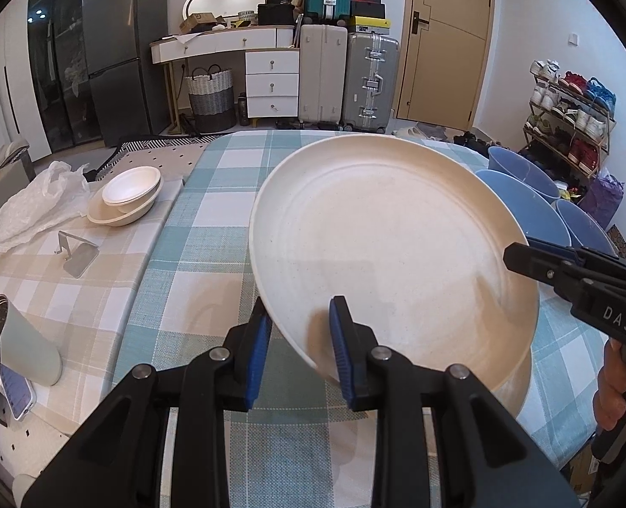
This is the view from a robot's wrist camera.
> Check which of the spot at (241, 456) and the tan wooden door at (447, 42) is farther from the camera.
The tan wooden door at (447, 42).
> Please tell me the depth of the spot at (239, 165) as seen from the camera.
Approx. 50.2 cm.
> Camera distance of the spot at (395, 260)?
Approx. 18.0 cm.
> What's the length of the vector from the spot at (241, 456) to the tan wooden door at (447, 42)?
Approx. 329.0 cm.
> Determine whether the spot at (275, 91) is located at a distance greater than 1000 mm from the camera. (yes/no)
Yes.
